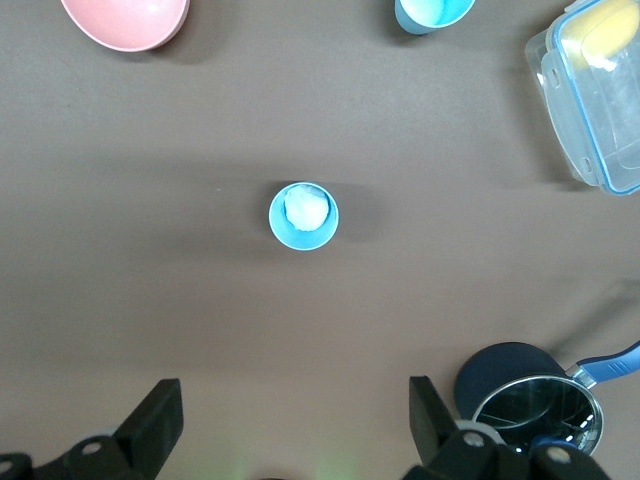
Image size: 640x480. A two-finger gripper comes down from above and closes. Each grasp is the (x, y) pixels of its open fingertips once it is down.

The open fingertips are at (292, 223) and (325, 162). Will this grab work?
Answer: No

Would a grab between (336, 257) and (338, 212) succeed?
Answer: No

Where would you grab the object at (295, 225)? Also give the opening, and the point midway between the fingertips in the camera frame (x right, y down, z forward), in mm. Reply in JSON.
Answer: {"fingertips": [[268, 229], [334, 239]], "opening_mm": 86, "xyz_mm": [-27, -9, 498]}

